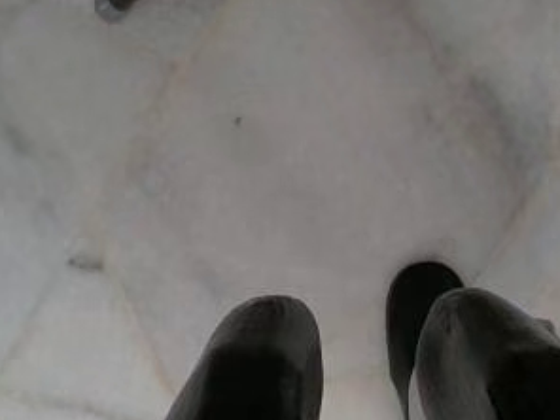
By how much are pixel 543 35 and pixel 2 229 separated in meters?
0.503

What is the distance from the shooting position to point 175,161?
684 mm

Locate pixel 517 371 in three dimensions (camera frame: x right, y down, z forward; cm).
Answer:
(2.2, 1.5, 7.0)

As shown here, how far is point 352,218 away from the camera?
65.7cm

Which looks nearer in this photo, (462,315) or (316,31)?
(462,315)

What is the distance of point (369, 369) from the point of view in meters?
0.642

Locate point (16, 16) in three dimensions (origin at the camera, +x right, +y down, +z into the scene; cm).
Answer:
(-23.9, -17.5, 72.2)

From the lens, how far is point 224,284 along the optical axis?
668mm

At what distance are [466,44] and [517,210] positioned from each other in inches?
5.81

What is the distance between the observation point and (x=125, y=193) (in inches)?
27.13

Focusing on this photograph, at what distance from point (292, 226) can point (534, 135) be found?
0.714ft

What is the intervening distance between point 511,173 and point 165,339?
1.079 ft

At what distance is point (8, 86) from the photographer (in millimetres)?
717

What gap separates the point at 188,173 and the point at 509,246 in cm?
28.3

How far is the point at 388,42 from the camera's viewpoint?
2.189 feet

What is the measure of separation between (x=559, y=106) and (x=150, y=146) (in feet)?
1.153

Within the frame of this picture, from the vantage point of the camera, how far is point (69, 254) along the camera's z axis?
2.274ft

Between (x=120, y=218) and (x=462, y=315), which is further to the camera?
(x=120, y=218)

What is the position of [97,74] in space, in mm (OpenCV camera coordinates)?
(-162, -120, 703)

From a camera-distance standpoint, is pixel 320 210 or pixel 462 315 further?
pixel 320 210

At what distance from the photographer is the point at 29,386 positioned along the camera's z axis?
68.9 centimetres
